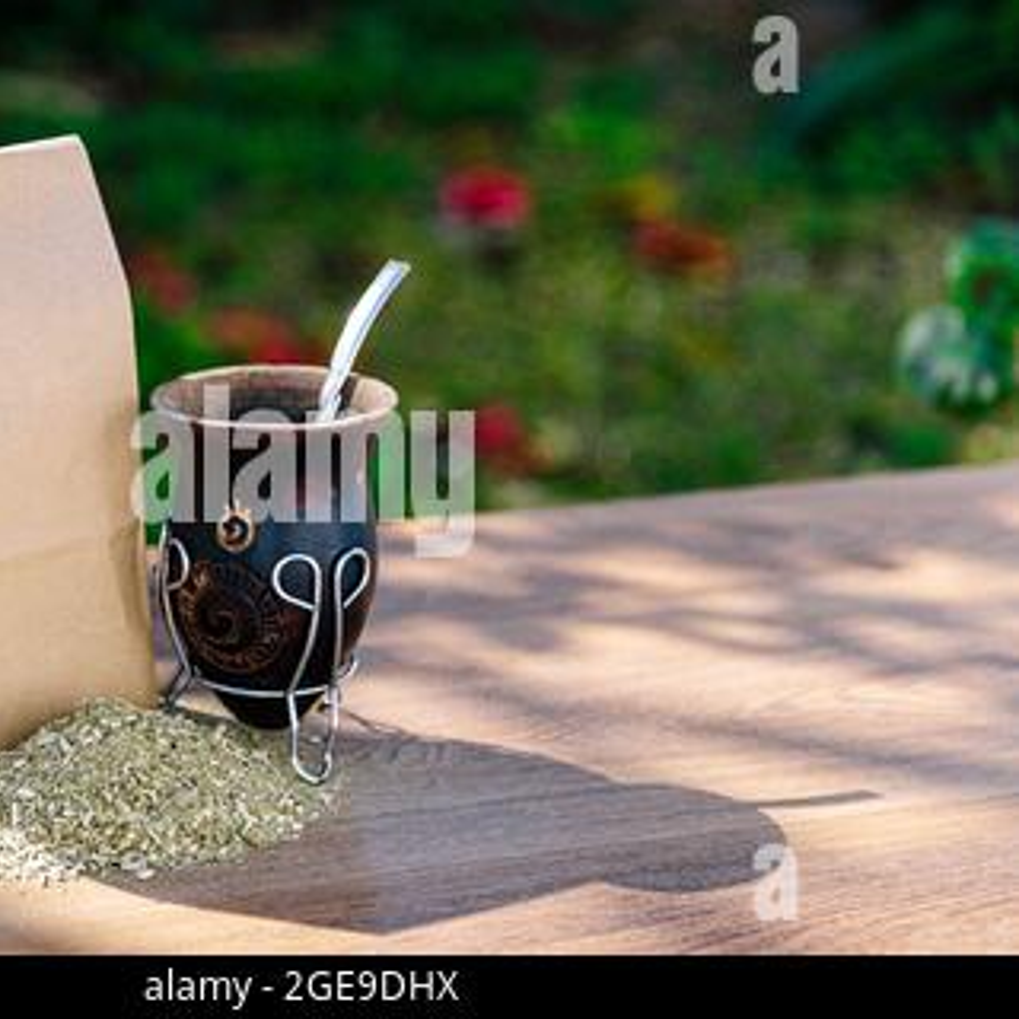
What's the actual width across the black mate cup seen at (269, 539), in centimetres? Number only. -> 6.3
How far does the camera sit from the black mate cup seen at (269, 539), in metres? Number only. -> 1.050
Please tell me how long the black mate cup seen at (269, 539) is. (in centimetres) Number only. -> 12.2
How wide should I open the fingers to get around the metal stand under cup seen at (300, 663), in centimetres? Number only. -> 7.5
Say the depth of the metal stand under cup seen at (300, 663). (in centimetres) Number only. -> 106.8
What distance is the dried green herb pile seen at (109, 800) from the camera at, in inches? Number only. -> 40.6
